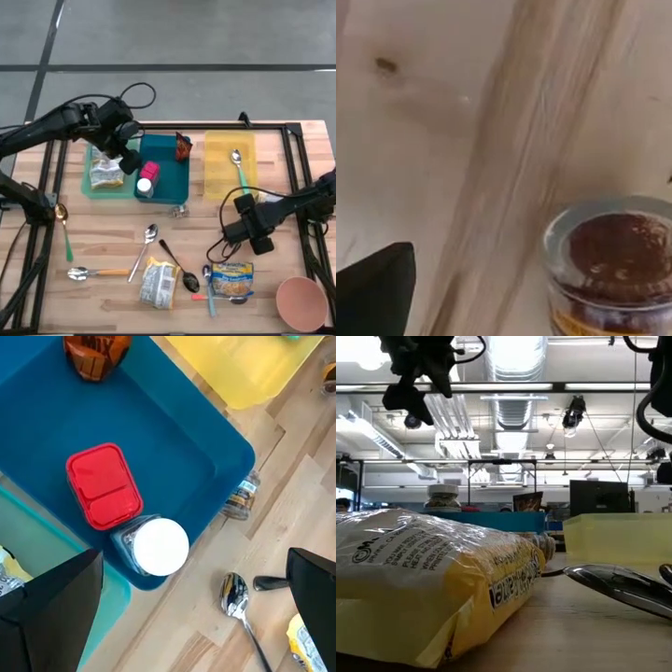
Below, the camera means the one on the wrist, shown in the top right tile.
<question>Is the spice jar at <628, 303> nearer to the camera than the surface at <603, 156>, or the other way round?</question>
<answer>The spice jar at <628, 303> is closest.</answer>
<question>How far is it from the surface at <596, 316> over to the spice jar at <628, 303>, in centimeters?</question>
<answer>Roughly 0.8 centimeters in a straight line.</answer>
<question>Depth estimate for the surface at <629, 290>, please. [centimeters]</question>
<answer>9.5 centimeters, roughly.</answer>
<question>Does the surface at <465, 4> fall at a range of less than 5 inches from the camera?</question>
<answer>Yes.</answer>
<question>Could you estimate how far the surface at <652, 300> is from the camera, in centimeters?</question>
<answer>9.3 centimeters or so.</answer>
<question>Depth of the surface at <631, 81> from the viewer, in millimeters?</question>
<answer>I'd estimate 109 millimeters.</answer>
